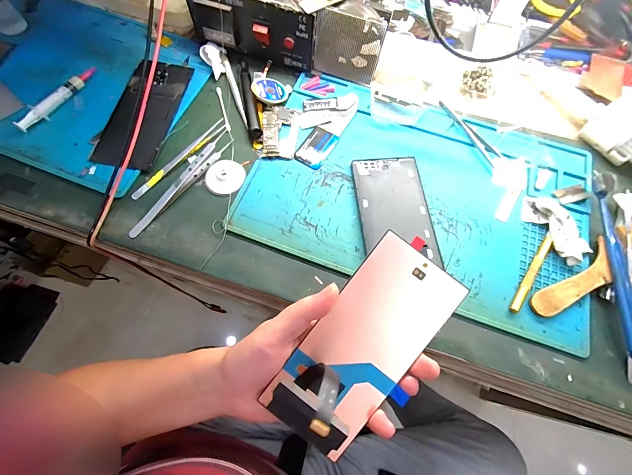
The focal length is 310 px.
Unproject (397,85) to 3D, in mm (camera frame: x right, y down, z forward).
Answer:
(107, -200, 396)

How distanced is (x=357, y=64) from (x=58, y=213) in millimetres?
389

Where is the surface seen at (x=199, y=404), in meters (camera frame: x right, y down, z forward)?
(-0.097, 0.139, 0.261)

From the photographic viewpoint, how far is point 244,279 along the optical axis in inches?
12.08

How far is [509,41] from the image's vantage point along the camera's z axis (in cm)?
43.2

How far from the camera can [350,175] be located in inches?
13.92

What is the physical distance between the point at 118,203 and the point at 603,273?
511 mm

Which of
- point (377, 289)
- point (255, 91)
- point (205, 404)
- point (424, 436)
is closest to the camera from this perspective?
point (377, 289)

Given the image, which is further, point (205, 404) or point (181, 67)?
point (181, 67)

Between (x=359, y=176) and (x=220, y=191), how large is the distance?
0.518ft

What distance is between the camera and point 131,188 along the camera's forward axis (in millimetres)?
336

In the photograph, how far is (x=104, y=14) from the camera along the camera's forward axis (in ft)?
1.371

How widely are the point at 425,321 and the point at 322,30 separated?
1.114ft

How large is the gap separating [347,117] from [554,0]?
36.5 centimetres

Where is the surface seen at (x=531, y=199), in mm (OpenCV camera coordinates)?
(243, -44, 346)

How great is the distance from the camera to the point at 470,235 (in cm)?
33.5

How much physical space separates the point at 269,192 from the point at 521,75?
1.270 ft

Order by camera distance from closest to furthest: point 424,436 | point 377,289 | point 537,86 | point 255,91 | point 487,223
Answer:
point 377,289
point 487,223
point 255,91
point 537,86
point 424,436

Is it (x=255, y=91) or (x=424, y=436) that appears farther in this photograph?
(x=424, y=436)

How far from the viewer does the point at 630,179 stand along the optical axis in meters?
0.373

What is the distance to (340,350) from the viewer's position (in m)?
0.230

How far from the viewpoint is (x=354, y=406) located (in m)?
0.231

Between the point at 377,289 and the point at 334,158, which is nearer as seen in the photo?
the point at 377,289
